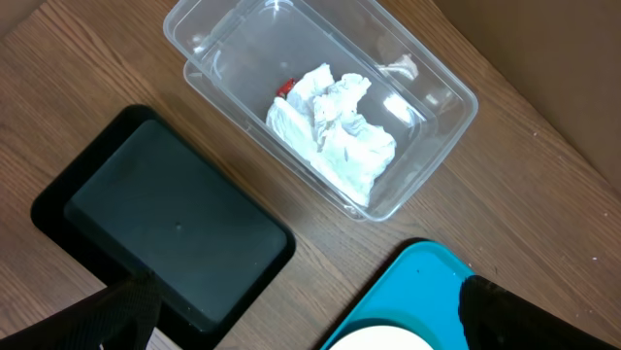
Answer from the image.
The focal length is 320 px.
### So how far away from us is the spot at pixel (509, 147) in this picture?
It's 0.465 metres away.

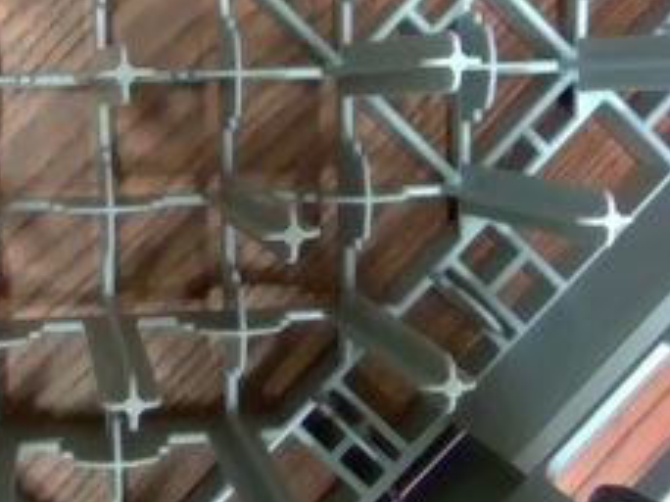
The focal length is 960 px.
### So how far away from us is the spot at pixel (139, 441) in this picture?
It's 0.290 metres away.

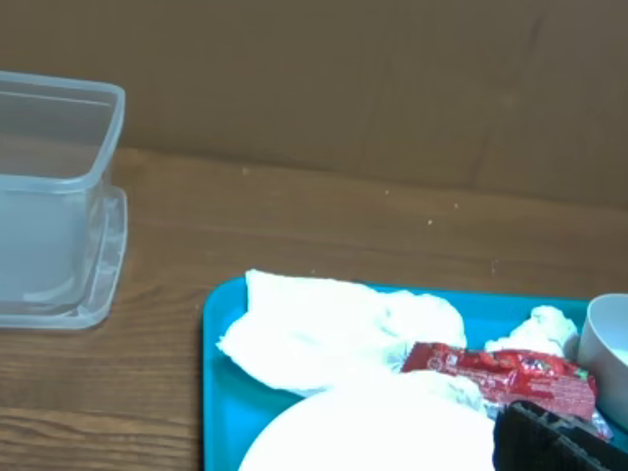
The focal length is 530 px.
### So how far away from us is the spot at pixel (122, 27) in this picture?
It's 0.521 metres away.

